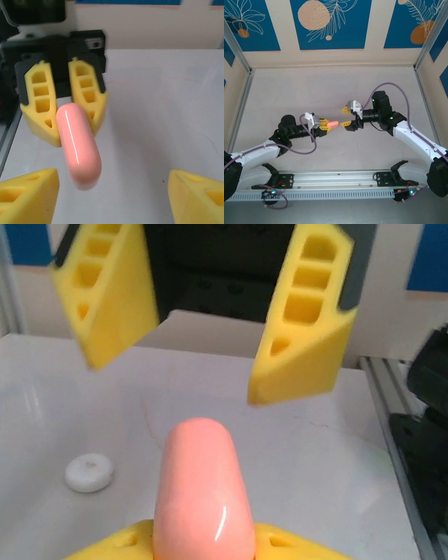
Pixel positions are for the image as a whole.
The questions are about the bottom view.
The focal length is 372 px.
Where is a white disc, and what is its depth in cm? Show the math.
Pixel: (91, 472)
Opposite edges: (65, 472), (112, 472)
Size in the image = 112 - 65 = 47 px
Physical size ≈ 4.7 cm
Distance from the camera = focal length · physical size / size in the image = 372 · 4.7 / 47 = 37.2 cm
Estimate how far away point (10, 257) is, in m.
0.745
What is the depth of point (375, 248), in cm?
59.4
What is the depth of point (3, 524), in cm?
34.4
